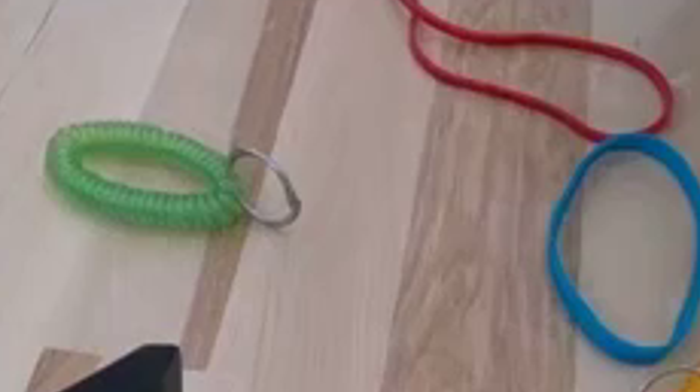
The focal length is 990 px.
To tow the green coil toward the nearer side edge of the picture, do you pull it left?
Yes.
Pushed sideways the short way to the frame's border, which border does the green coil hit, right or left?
Left.
